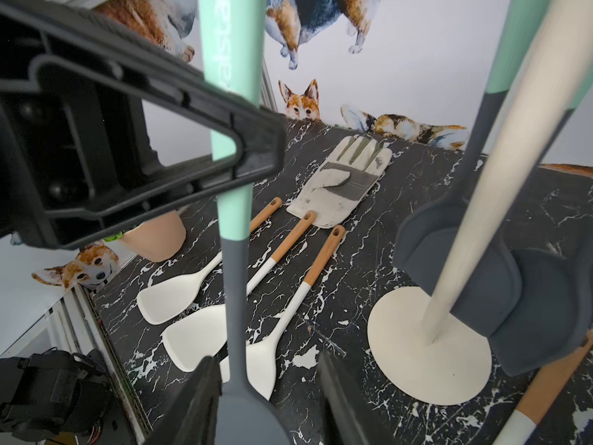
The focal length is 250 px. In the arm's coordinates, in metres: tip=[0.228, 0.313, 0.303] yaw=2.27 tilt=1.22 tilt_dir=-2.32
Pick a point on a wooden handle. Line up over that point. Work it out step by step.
Wooden handle: pixel (311, 215)
Spot straight below the gripper: (343, 435)
Gap right in the image ~ -0.002 m
Gap up in the image ~ 0.321 m
Image right, in the arm's axes = (cos(yaw), sin(yaw)) = (cos(2.27), sin(2.27)) = (-0.644, 0.765)
Image up, in the arm's axes = (-sin(yaw), cos(yaw)) = (-0.765, -0.644)
Move = gap right * image right + gap up * image up = -0.002 * (-0.644, 0.765) + 0.321 * (-0.765, -0.644) = (-0.244, -0.208) m
Goal = tip + move = (0.228, 0.313) + (-0.244, -0.208) = (-0.016, 0.105) m
Distance to move = sqrt((-0.244)**2 + (-0.208)**2) = 0.321 m
Lined up before moving (within 0.02 m)? 0.321 >= 0.02, so no
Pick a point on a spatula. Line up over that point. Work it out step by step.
Spatula: pixel (259, 351)
Spot straight below the gripper: (343, 435)
Gap right in the image ~ -0.107 m
Gap up in the image ~ 0.094 m
Image right, in the arm's axes = (cos(yaw), sin(yaw)) = (cos(2.27), sin(2.27)) = (-0.644, 0.765)
Image up, in the arm's axes = (-sin(yaw), cos(yaw)) = (-0.765, -0.644)
Move = gap right * image right + gap up * image up = -0.107 * (-0.644, 0.765) + 0.094 * (-0.765, -0.644) = (-0.003, -0.142) m
Goal = tip + move = (0.228, 0.313) + (-0.003, -0.142) = (0.225, 0.171) m
Distance to move = sqrt((-0.003)**2 + (-0.142)**2) = 0.142 m
Lined up before moving (within 0.02 m)? 0.142 >= 0.02, so no
